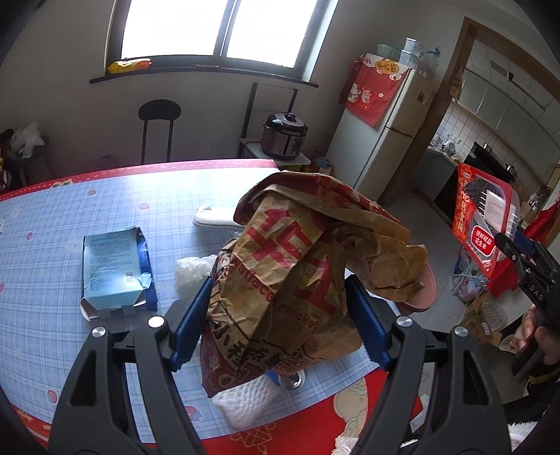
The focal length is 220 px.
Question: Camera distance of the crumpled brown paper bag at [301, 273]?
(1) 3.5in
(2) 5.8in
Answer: (1)

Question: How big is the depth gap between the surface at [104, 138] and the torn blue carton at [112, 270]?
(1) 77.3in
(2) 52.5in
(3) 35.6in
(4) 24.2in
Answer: (4)

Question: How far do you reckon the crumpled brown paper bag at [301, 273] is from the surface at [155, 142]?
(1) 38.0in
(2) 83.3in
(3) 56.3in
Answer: (3)

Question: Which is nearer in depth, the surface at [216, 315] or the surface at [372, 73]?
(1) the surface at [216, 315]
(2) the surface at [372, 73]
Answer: (1)

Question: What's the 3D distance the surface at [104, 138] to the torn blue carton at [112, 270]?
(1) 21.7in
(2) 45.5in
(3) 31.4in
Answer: (2)

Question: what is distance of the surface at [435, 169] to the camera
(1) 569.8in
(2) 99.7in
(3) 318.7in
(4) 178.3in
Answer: (2)

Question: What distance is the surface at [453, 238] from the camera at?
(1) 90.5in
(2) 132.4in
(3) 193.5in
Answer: (1)

